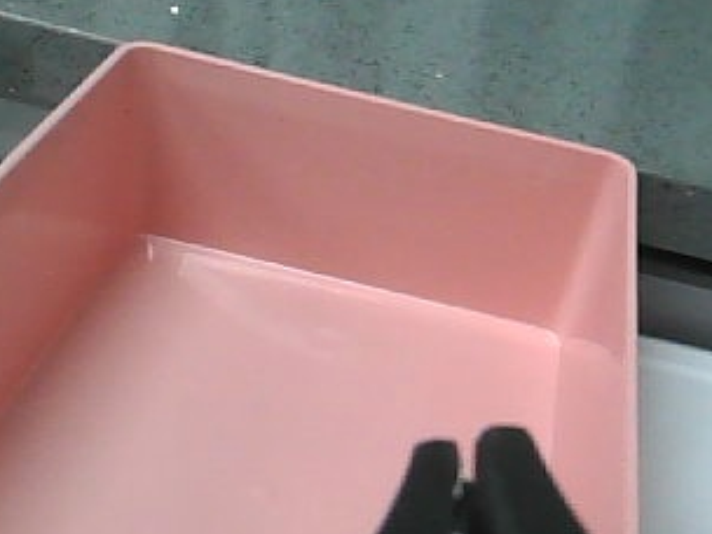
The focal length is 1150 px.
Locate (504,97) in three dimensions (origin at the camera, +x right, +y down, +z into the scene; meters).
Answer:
(0.075, -0.085, 0.573)

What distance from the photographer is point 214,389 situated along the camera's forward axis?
49.6 centimetres

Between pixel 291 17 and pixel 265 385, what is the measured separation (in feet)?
0.690

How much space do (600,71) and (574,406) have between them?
0.741ft

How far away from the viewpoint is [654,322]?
0.583 meters

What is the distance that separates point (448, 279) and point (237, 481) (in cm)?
15.9

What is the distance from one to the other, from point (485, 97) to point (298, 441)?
7.89 inches

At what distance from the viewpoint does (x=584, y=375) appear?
468 millimetres

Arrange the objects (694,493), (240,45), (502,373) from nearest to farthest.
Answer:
(694,493) < (502,373) < (240,45)

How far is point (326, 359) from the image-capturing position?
0.523 m

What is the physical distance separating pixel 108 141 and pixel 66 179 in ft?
0.134

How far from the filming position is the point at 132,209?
0.561m

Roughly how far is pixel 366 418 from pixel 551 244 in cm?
12.4

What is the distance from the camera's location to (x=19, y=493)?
43.5cm

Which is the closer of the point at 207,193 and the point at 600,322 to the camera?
the point at 600,322

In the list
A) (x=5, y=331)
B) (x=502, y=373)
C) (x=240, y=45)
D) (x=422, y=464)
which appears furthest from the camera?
(x=240, y=45)

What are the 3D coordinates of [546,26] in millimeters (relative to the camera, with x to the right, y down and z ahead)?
(112, -141, 665)

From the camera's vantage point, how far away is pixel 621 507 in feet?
1.125

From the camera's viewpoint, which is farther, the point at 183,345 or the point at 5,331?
the point at 183,345

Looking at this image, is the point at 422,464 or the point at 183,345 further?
the point at 183,345

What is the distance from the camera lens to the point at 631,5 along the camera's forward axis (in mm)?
722

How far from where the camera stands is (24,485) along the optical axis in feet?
1.440

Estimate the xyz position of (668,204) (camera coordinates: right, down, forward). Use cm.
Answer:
(14.8, -2.9, 53.4)
